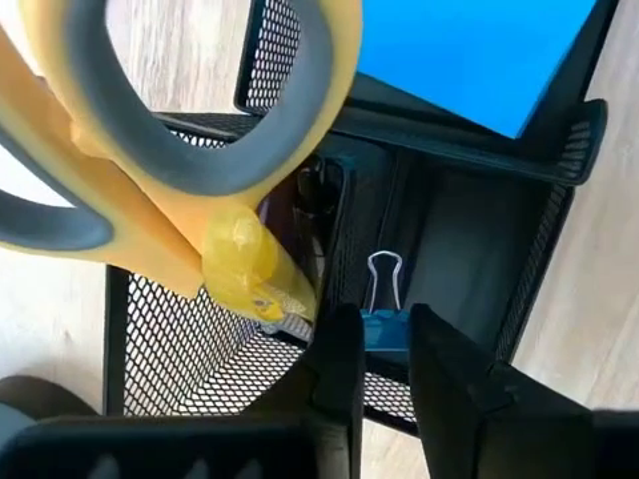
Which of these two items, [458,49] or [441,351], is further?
[458,49]

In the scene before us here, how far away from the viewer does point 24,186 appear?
0.25 metres

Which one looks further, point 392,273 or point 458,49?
point 392,273

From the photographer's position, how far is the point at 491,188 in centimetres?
16.2

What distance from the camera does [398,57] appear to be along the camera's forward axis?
5.84 inches

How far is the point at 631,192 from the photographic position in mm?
147

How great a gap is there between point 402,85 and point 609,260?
10.0 cm

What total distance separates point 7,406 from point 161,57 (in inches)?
8.64

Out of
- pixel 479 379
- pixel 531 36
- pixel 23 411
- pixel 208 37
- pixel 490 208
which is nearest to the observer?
pixel 479 379

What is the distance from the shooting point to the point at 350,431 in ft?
0.21

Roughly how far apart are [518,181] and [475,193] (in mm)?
16

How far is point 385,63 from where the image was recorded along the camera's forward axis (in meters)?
0.15

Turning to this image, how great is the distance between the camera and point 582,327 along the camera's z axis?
0.533 feet

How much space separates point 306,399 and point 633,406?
167mm

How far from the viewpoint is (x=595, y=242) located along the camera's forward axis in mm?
154

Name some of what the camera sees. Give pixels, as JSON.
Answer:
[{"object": "small blue binder clip", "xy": [384, 326]}, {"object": "black mesh organizer", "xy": [535, 238]}]

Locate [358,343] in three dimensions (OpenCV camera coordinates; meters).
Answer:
(0.008, 0.020, 0.083)

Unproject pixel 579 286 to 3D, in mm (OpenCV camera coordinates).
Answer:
(100, 18, 160)
